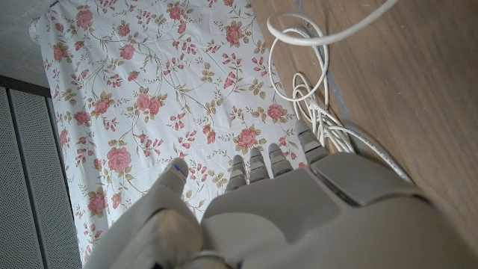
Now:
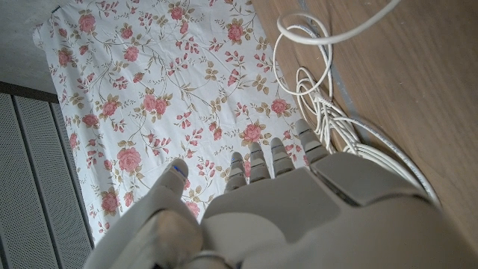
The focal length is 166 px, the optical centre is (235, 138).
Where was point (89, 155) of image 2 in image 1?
[79, 153]
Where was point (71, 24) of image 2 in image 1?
[68, 19]
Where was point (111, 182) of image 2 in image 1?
[100, 182]
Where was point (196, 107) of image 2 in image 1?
[190, 108]
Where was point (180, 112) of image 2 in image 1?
[174, 113]
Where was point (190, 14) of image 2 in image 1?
[188, 14]
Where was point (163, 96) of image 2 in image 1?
[158, 95]
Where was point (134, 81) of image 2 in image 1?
[129, 80]
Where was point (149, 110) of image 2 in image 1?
[142, 110]
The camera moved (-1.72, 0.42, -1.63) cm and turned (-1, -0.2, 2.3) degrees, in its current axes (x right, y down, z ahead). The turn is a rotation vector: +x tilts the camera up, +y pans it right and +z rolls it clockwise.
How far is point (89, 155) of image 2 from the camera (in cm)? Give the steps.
Same point in image 1: (79, 153)
Lens distortion: small
With the camera's turn undone = (79, 153) rotated by (1, 0.2, -2.3) degrees = (81, 156)
Disparity in x = 81 − 89 = -8 px, too small to triangulate
Depth ≈ 62.8 cm
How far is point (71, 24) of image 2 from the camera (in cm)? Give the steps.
Same point in image 1: (68, 19)
Lens distortion: small, but non-square pixels can throw off triangulation
Depth ≈ 72.4 cm
